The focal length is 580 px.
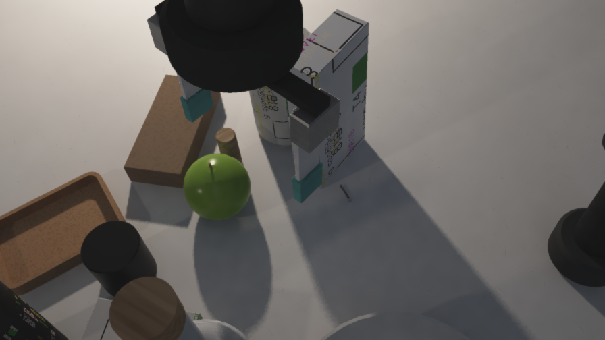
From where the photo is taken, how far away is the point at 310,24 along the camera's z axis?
80.1 centimetres

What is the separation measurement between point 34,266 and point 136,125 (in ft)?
0.68

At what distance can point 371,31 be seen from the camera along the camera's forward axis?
78.5 centimetres

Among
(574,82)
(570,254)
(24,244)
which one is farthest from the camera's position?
(574,82)

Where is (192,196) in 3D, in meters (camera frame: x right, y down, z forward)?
(-0.113, 0.027, 0.587)

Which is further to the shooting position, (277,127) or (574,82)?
(574,82)

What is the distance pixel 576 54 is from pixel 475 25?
0.13 metres

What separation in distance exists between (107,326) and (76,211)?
18.9 cm

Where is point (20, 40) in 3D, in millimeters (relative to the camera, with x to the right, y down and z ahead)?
(-402, -184, 820)

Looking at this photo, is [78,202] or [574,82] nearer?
[78,202]

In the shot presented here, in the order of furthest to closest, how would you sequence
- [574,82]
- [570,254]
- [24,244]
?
[574,82]
[24,244]
[570,254]

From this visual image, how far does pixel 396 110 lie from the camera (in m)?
0.70

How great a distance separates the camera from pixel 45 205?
25.51 inches

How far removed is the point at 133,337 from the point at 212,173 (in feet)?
1.13

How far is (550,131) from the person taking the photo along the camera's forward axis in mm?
668

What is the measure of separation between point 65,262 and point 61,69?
0.31m

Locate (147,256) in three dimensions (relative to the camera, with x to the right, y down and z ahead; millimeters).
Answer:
(-153, 85, 569)

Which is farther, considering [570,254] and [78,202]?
[78,202]

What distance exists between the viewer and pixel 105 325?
0.50 m

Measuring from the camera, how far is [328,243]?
603mm

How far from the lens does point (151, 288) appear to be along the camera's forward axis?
0.847 ft

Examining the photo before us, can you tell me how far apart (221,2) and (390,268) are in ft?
1.25

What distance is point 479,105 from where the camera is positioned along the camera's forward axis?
2.289 ft
